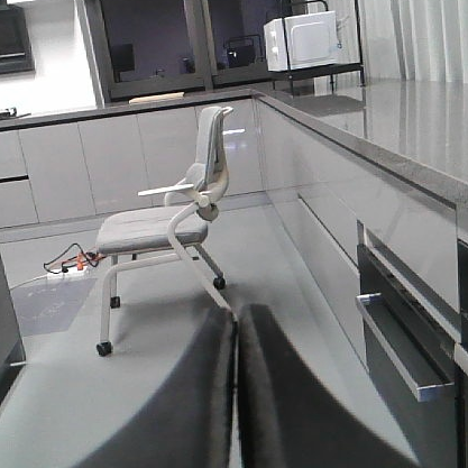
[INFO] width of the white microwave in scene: 0.24 metres
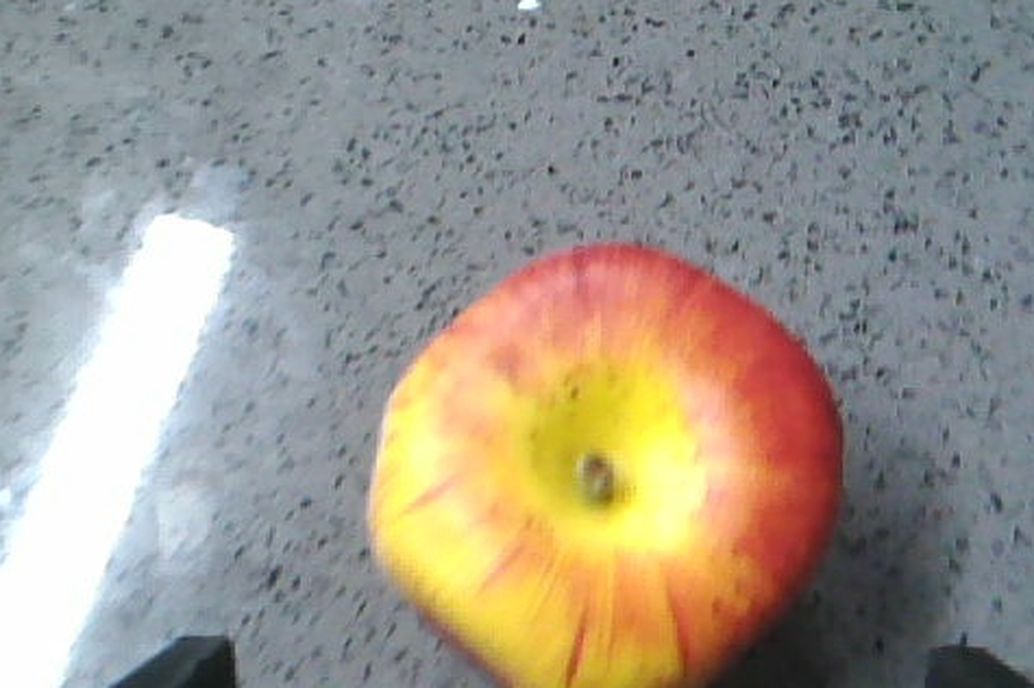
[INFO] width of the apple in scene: 0.07 metres
